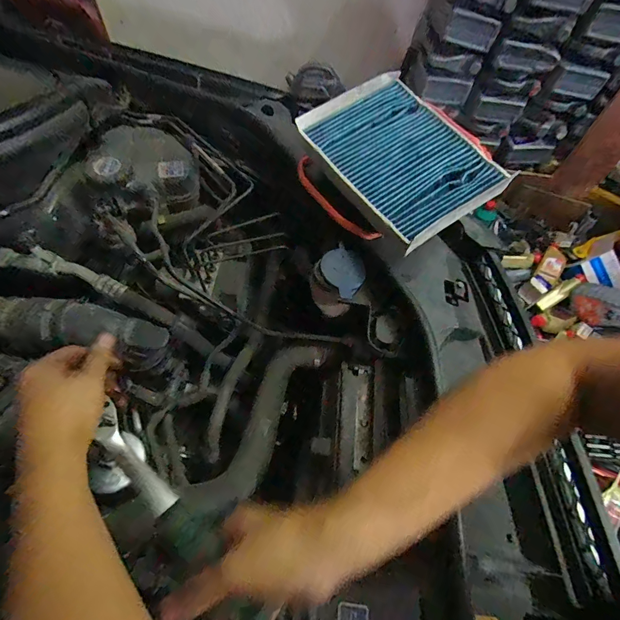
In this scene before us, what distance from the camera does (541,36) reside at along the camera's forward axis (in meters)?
1.213

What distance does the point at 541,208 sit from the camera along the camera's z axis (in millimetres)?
1692

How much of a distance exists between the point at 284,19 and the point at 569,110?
1.273 m

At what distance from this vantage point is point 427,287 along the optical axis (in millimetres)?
552

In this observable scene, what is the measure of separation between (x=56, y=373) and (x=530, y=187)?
1.936m

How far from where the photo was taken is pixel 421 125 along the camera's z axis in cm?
54.1

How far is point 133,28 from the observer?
70.60 inches

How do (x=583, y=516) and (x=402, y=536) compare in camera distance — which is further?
(x=583, y=516)

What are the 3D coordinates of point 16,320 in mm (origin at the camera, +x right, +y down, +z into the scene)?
(-397, 14, 485)

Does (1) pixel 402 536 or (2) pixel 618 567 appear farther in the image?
(2) pixel 618 567

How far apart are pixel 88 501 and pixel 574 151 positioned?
2006mm

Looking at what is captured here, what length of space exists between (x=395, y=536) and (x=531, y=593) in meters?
0.274

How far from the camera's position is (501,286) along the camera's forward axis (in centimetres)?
58.6

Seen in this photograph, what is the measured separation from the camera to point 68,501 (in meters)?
0.254

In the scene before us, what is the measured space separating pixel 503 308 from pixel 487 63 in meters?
1.224

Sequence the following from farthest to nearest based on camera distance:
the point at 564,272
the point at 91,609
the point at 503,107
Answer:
1. the point at 564,272
2. the point at 503,107
3. the point at 91,609

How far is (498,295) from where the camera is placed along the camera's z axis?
58.7cm

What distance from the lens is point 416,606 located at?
1.144 feet

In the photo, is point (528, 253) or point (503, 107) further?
point (528, 253)

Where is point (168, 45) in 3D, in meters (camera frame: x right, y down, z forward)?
(-0.744, -1.392, 1.890)

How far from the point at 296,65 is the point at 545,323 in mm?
1720

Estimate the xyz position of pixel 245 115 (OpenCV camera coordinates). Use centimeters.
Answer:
(-11.8, -35.4, 65.2)

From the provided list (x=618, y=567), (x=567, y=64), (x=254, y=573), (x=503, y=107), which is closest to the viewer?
(x=254, y=573)
